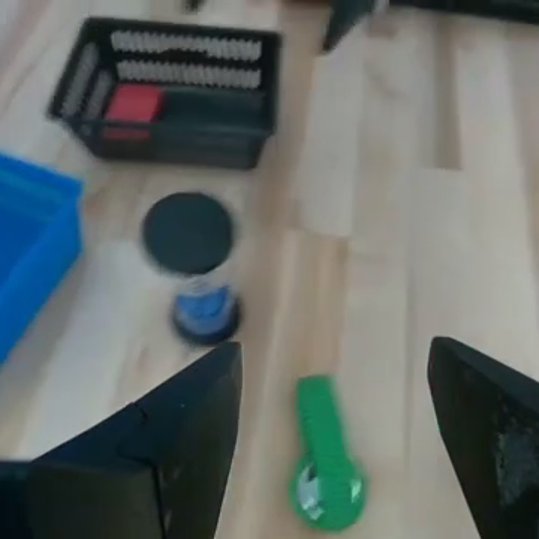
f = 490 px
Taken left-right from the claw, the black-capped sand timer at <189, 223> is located 0.062 m to the left.
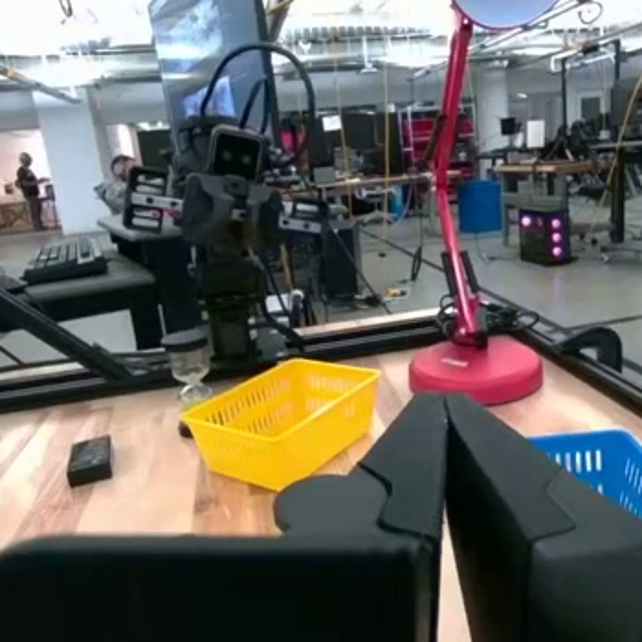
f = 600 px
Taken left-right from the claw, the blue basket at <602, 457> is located 0.137 m to the right.
